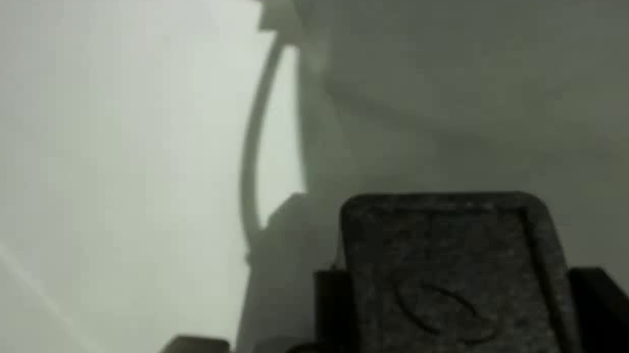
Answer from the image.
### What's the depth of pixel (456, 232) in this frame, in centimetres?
16.5 cm

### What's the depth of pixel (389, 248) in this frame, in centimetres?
16.1 cm

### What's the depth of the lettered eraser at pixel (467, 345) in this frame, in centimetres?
14.6 cm

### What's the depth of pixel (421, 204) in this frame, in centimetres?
16.9 cm

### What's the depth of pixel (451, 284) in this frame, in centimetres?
15.6 cm

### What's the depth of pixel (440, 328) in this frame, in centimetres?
14.8 cm

